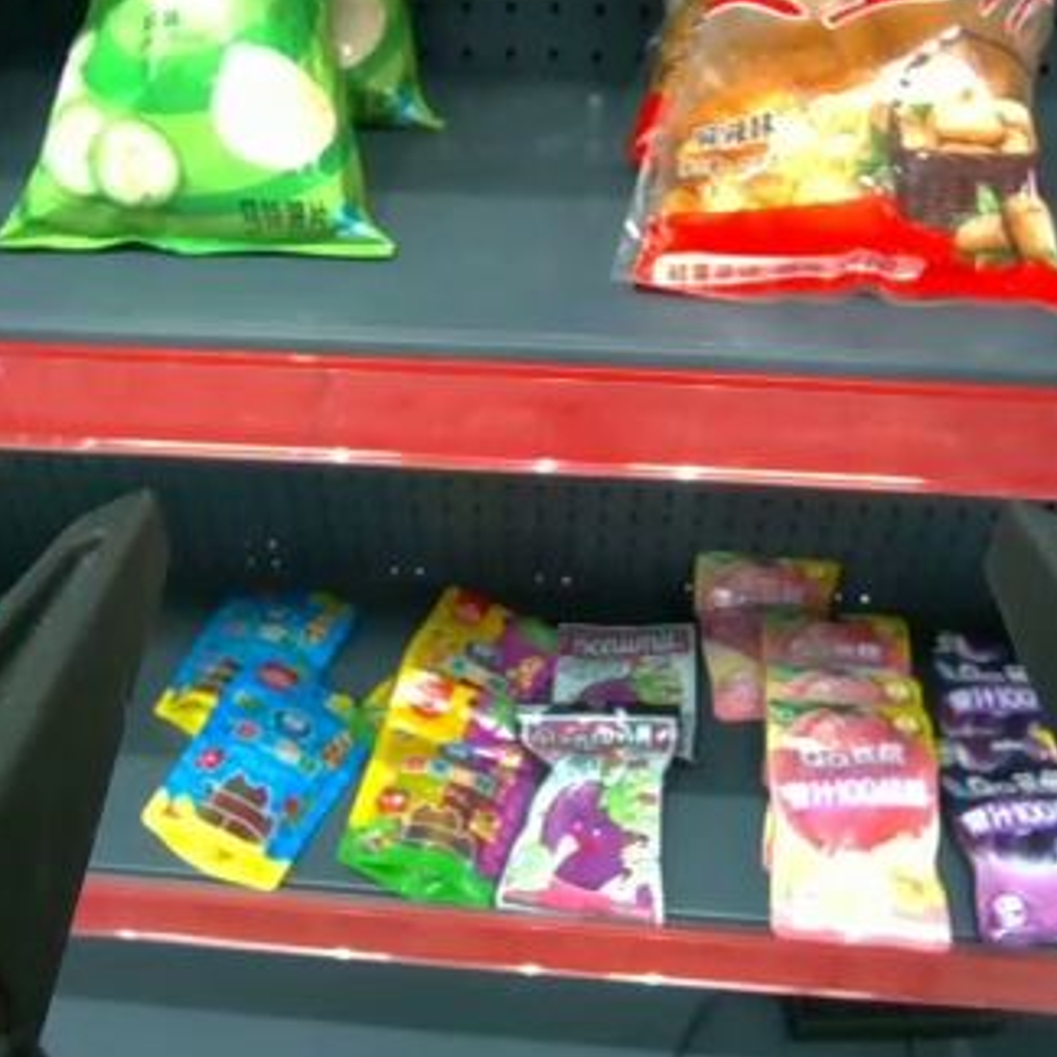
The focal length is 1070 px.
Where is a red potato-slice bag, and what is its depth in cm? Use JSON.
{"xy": [843, 168], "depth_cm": 41.1}
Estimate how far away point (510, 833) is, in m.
0.700
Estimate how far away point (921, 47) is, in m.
0.409
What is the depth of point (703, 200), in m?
0.425
